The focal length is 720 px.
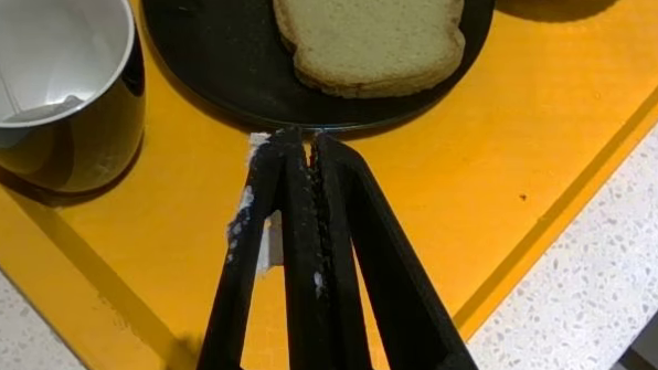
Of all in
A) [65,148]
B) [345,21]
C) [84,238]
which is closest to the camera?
[65,148]

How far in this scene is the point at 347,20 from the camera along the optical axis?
0.397m

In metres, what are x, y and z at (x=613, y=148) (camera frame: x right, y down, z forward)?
(0.146, -0.019, 0.392)

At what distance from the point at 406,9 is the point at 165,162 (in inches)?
6.21

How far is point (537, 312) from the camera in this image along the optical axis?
0.362 metres

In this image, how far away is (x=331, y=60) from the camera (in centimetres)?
38.4

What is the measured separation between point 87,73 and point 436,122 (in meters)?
0.188

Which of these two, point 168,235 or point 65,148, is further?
point 168,235

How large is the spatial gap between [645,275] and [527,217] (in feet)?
0.207

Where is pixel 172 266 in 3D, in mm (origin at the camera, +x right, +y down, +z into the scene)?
(-78, 41, 349)

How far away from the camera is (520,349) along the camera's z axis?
13.92 inches

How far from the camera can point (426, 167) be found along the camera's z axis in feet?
1.274

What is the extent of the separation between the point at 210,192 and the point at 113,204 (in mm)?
51

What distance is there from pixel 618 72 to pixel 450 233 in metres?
0.146

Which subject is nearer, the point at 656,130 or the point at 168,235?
the point at 168,235

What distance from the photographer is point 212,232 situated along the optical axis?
358mm

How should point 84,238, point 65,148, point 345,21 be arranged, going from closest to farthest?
point 65,148 → point 84,238 → point 345,21

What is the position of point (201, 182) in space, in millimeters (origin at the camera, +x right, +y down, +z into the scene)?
(-67, -1, 370)

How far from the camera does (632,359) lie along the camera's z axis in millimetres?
1171

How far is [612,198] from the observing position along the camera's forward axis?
39.3 centimetres

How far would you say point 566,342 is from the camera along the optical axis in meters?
0.357

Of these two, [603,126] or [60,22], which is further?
[603,126]

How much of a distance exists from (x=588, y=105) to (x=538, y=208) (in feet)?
0.242
